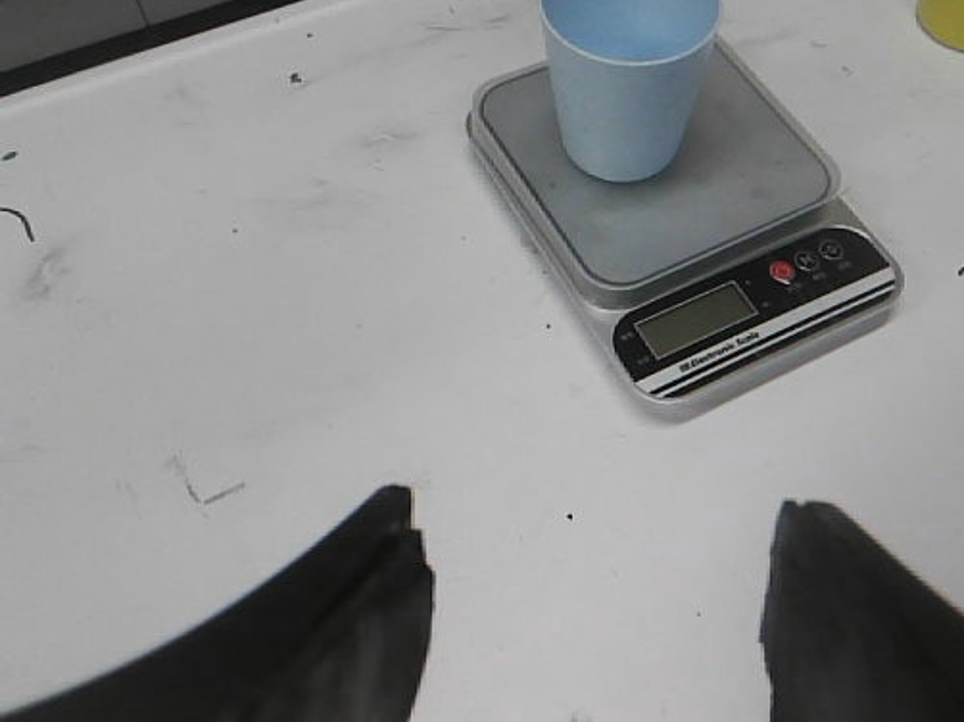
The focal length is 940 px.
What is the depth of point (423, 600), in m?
0.116
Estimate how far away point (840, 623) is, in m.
0.100
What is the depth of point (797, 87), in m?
0.543
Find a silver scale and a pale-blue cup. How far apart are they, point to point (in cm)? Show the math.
Silver scale: pixel (715, 271), depth ≈ 44.1 cm
Pale-blue cup: pixel (628, 10), depth ≈ 42.8 cm
Difference in the image plane ≈ 12.4 cm
Depth difference = 44.1 - 42.8 = 1.3 cm
Distance = sqrt(difference in the image plane^2 + depth difference^2) = sqrt(12.4^2 + 1.3^2) = 12.5 cm
